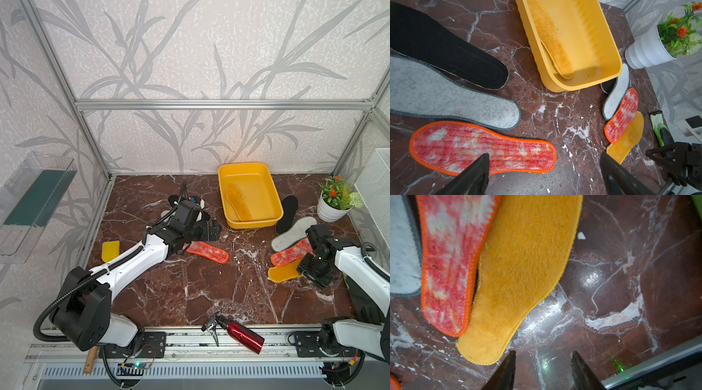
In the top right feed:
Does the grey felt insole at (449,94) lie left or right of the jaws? Left.
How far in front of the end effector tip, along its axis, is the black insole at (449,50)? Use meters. 0.153 meters.
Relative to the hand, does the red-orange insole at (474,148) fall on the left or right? Left.
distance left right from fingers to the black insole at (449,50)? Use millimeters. 177 millimeters to the left.
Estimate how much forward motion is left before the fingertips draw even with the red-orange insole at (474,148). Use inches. 2.7 inches.
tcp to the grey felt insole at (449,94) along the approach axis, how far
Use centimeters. 10.7 centimeters.
